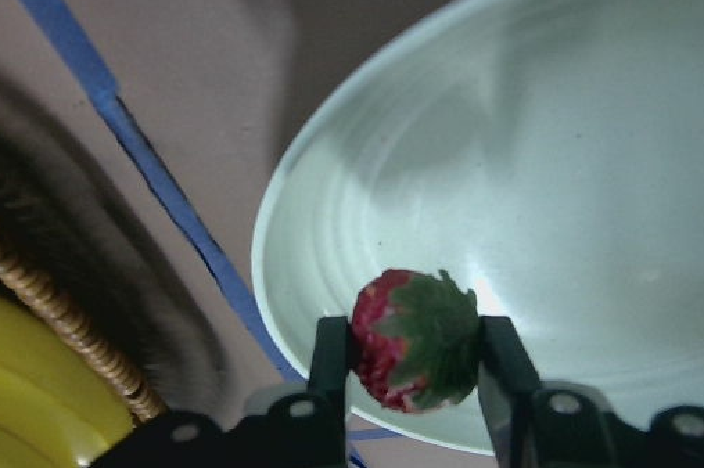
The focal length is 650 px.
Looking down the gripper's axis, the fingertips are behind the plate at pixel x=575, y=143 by 0.011 metres.
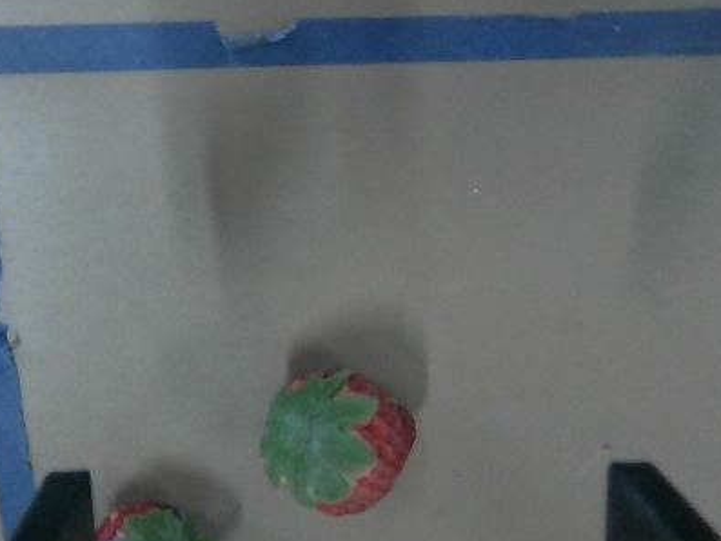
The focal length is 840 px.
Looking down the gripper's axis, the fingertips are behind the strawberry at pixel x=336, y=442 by 0.017 metres.
